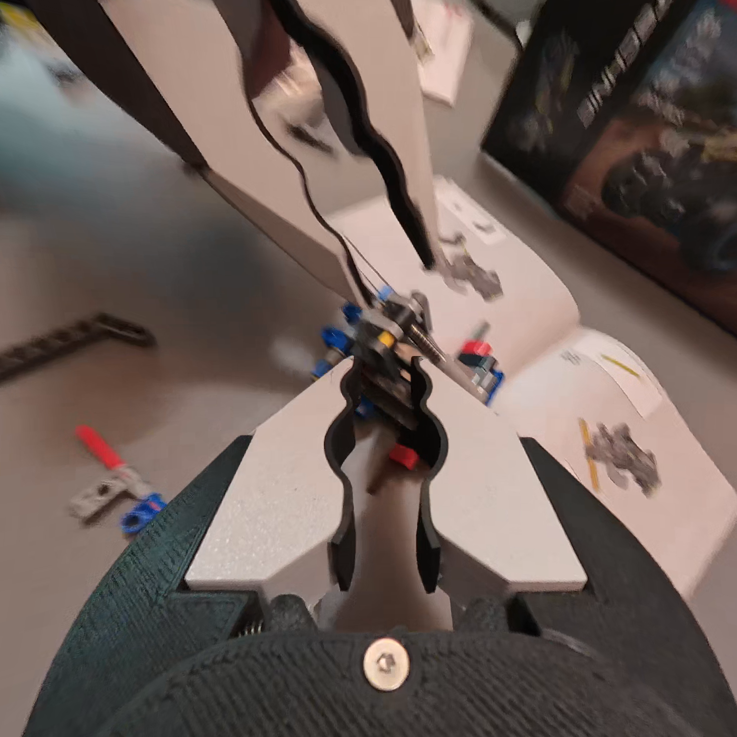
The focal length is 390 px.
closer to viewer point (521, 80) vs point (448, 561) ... point (448, 561)
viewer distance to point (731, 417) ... 23 centimeters
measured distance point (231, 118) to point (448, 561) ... 13 centimeters
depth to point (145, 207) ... 21 centimeters
